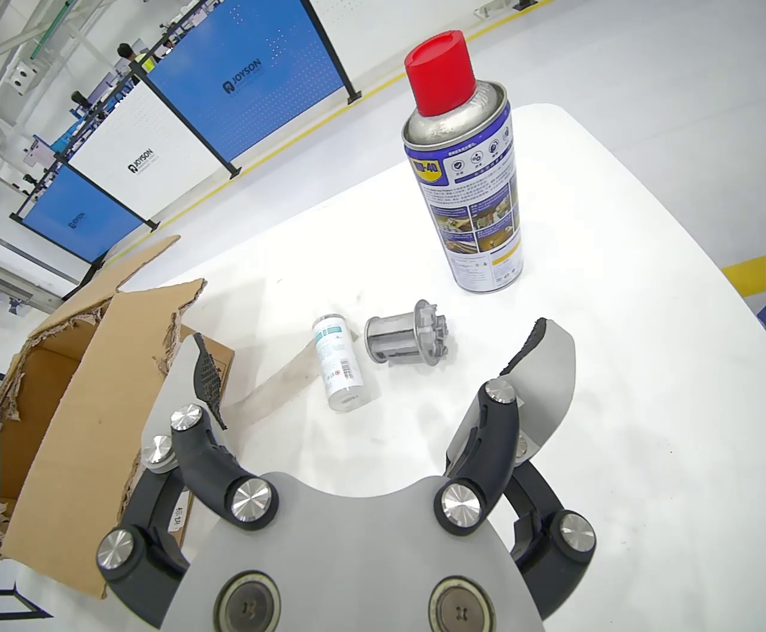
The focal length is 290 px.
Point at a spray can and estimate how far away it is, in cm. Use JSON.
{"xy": [473, 197], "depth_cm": 18.2}
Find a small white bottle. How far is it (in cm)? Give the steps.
Pixel: (337, 361)
Edge pixels: (321, 317), (353, 409)
Size in pixels = √((353 - 321)² + (409 - 317)²) = 97 px
Physical size ≈ 10.1 cm
Distance = focal length · physical size / size in pixels = 290 · 10.1 / 97 = 30.2 cm
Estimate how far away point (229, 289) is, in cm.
51.1
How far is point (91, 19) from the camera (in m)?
2.584
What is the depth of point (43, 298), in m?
3.545
